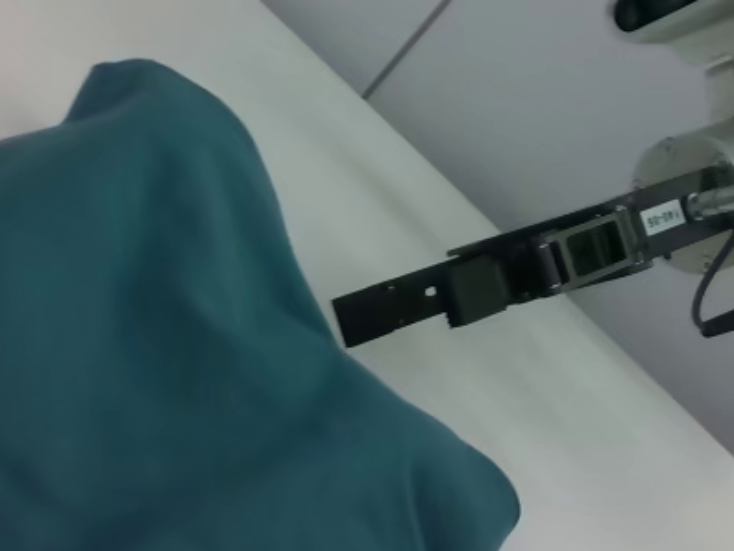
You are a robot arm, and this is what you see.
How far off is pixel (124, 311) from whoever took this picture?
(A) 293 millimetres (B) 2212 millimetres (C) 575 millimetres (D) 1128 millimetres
A
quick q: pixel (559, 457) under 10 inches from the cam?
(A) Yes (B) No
B
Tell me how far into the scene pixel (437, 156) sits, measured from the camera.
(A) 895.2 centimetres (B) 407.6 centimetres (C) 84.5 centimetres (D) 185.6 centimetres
C
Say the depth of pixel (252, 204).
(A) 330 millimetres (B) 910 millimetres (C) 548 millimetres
A
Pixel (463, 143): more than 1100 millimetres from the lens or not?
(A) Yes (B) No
B
